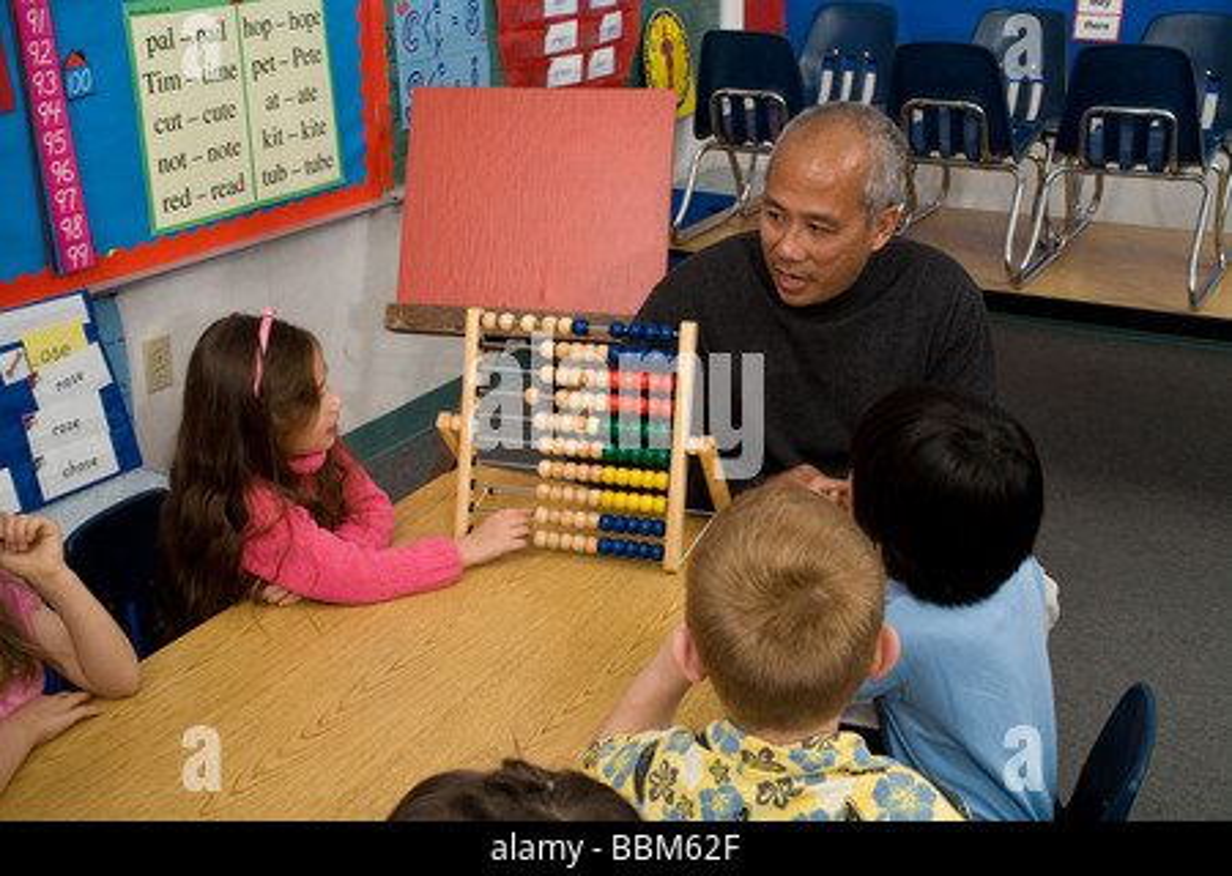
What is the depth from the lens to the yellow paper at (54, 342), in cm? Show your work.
Opposite edges: (25, 354), (85, 333)
Real size parallel to the image plane: about 13.7 cm
Size in the image = sqrt((85 - 25)^2 + (354 - 333)^2) = 64 px
Focal length: about 1220 px
Depth = focal length * real size / size in the image = 1220 * 13.7 / 64 = 261.2 cm
